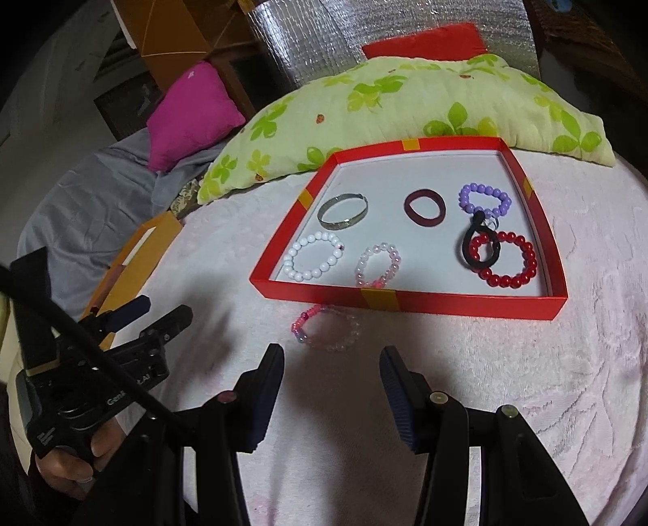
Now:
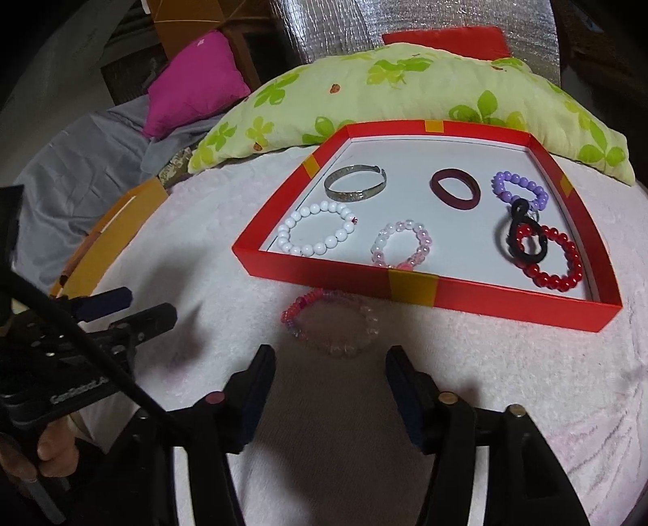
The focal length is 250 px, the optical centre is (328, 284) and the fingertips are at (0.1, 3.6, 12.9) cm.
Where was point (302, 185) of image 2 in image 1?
[300, 218]
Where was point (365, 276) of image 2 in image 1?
[347, 295]
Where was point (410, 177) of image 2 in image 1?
[388, 201]
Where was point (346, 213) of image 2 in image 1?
[335, 241]
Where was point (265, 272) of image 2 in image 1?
[276, 295]
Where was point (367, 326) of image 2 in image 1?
[351, 329]
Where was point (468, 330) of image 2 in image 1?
[428, 327]
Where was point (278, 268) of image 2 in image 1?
[285, 291]
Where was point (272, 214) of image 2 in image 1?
[278, 246]
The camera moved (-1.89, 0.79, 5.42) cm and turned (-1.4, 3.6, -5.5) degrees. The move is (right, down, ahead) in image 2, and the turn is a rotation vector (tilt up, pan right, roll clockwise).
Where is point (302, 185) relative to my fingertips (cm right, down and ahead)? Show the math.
Same point in image 1: (300, 218)
Lens distortion: too large to triangulate
Depth ≈ 24.2 cm
Right of the camera ≈ -2.7 cm
Down from the camera ≈ -10.2 cm
Offset = (right, down, depth) - fingertips = (-2.7, -10.2, 24.2) - (0.1, 3.6, 12.9) = (-2.8, -13.8, 11.3) cm
Would closing now pinch that exact spot? no
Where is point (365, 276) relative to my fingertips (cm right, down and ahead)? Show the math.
Same point in image 1: (347, 295)
Lens distortion: small
Corrected for the turn = (347, 295) rotated by (1.4, -3.6, 5.5) degrees = (330, 290)
Disparity in x = 330 - 365 = -35 px
Pixels from centre = 330 - 328 = 2 px
Depth = (focal length × move right - pixels from centre × move ahead) / disparity = (250 × (-1.89) - 2 × 5.42) / (-35) = (-472.5 - 10.84) / (-35) = -483.34 / (-35) = 13.8 cm
Right of the camera = (x - centre x) × depth / focal length = (365 - 328) × 13.8 / 250 = 2.0 cm
Down from the camera = (y - centre y) × depth / focal length = (276 - 284) × 13.8 / 250 = -0.4 cm
Offset = (right, down, depth) - fingertips = (2.0, -0.4, 13.8) - (0.1, 3.6, 12.9) = (1.9, -4.0, 0.9) cm
Would closing now pinch that exact spot? no
